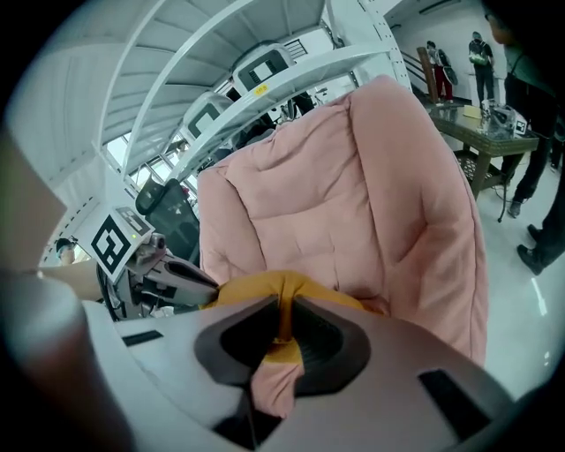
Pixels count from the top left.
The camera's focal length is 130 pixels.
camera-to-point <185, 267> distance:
0.193 m
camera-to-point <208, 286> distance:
0.168 m
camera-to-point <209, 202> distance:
0.382 m
